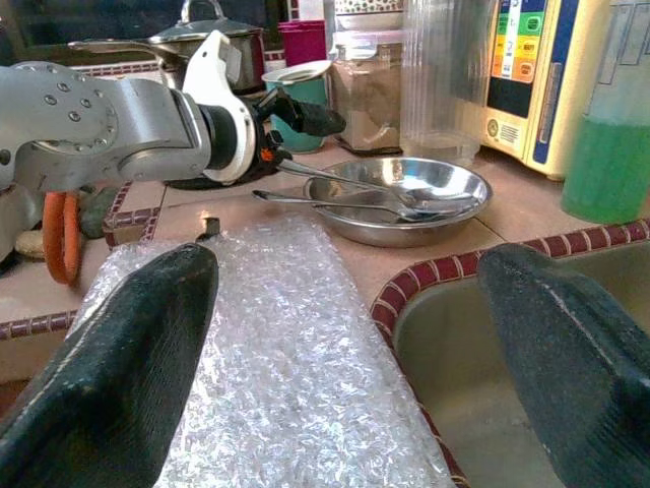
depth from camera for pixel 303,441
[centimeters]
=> approximately 15.7 centimeters
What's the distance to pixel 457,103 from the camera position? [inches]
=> approximately 17.3 inches
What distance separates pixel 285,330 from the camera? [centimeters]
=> approximately 21.7 centimeters
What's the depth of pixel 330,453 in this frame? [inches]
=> approximately 6.0 inches
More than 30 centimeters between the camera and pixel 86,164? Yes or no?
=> no
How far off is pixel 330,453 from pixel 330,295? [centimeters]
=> approximately 10.3 centimeters
